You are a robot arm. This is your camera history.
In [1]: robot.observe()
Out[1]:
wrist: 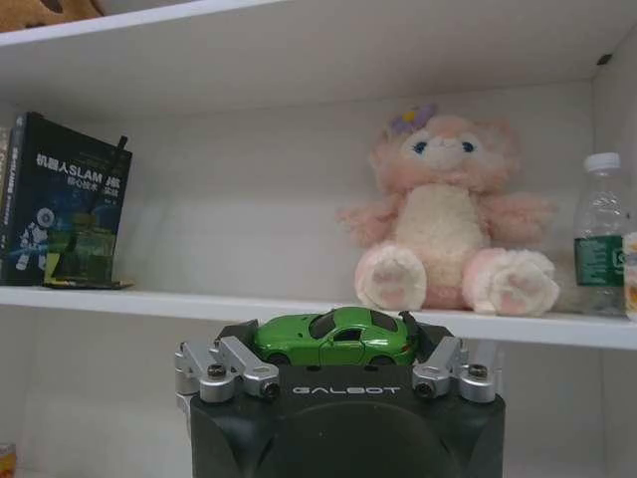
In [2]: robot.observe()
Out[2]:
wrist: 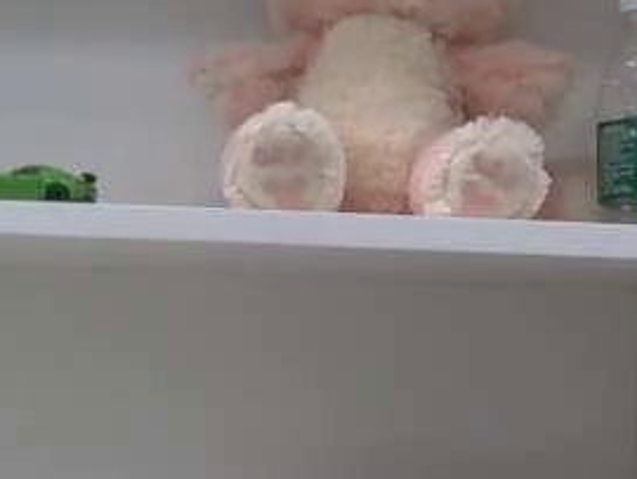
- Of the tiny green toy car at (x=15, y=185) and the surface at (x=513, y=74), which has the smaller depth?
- The tiny green toy car at (x=15, y=185).
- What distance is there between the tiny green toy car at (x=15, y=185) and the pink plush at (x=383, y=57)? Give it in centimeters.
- About 24.0 cm.
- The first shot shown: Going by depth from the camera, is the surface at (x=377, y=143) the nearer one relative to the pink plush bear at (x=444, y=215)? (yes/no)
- No.
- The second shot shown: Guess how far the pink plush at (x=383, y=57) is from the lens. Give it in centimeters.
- About 60.3 cm.
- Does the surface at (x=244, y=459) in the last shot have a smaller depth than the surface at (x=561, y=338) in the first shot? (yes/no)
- No.
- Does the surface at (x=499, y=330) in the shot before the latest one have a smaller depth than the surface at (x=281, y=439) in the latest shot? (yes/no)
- Yes.
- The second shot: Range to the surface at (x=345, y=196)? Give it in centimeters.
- About 58.3 cm.
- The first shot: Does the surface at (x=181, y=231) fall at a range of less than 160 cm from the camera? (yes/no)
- Yes.
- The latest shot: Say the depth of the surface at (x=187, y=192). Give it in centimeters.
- About 73.5 cm.
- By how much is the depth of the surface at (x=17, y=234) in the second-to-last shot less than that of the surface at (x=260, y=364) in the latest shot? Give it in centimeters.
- 15.4 cm.
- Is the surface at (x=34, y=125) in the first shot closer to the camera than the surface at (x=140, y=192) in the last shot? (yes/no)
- Yes.
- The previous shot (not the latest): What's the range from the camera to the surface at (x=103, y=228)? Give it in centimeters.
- About 70.2 cm.
